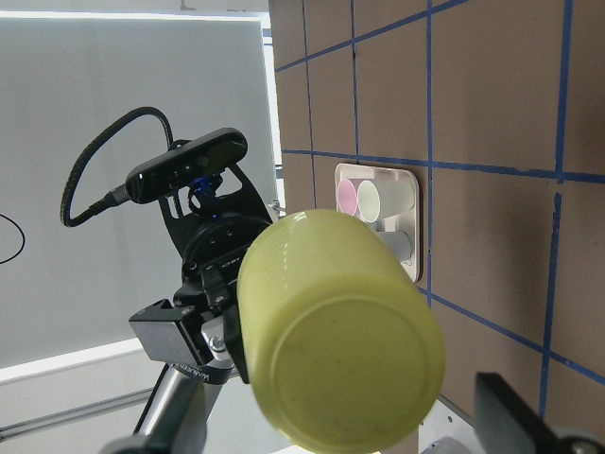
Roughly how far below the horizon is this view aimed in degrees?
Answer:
22°
